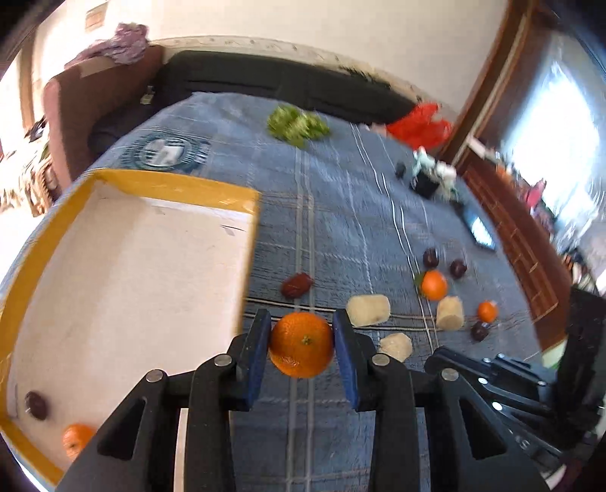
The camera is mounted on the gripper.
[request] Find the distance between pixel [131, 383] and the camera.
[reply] Approximately 12.0 centimetres
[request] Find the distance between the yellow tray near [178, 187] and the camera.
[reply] Approximately 22.6 centimetres
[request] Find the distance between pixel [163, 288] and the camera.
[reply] Approximately 17.9 centimetres
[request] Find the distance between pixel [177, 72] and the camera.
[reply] Approximately 97.9 centimetres
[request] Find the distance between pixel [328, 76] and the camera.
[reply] Approximately 111.9 centimetres
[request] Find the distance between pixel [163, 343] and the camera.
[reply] Approximately 15.0 centimetres
